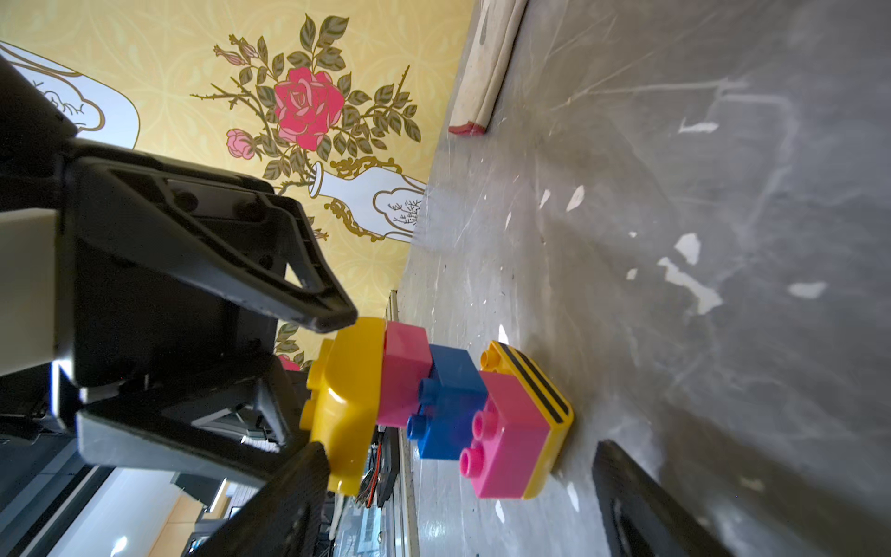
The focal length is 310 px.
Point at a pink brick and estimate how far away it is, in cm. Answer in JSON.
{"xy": [512, 428], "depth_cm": 9.8}
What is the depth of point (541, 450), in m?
0.104
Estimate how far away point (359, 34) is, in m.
0.498
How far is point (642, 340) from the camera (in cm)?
8.9
